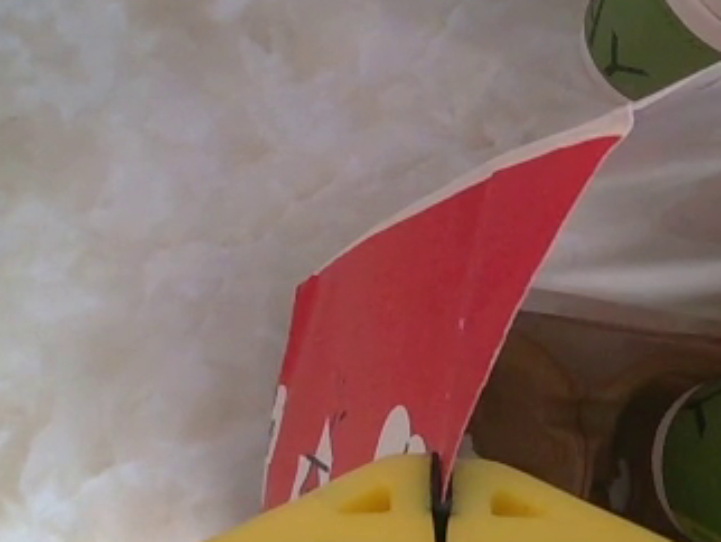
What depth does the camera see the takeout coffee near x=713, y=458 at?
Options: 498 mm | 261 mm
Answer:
261 mm
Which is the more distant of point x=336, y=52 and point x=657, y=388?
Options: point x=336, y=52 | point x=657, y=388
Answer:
point x=336, y=52
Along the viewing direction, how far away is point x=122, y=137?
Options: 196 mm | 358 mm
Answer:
358 mm
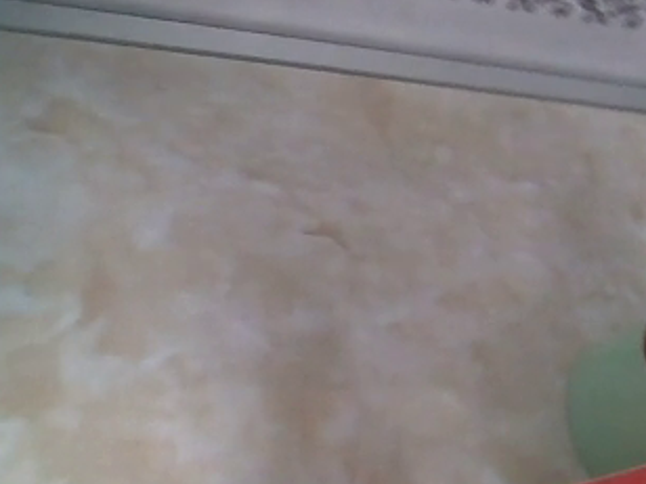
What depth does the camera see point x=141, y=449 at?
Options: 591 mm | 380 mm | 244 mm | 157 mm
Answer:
380 mm
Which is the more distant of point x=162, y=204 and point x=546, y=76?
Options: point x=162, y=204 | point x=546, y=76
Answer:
point x=546, y=76
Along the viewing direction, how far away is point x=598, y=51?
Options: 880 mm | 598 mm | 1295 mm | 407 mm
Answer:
598 mm
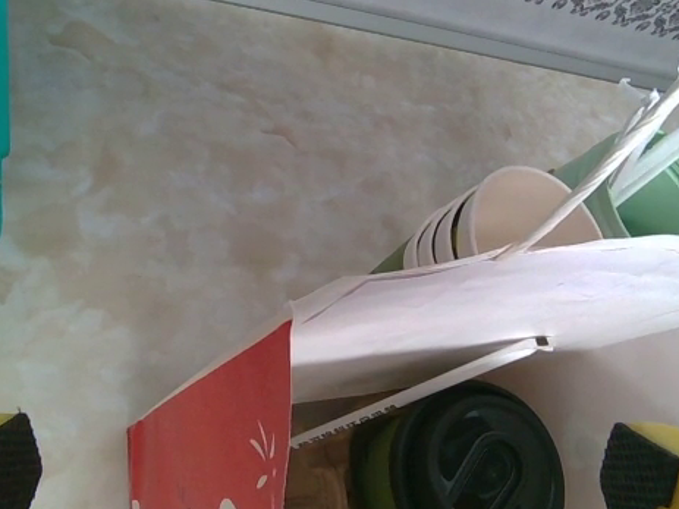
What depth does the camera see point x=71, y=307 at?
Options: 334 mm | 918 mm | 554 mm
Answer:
334 mm
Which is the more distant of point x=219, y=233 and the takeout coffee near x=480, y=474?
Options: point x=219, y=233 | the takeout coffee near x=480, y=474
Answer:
point x=219, y=233
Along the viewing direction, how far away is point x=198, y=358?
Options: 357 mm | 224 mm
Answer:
357 mm
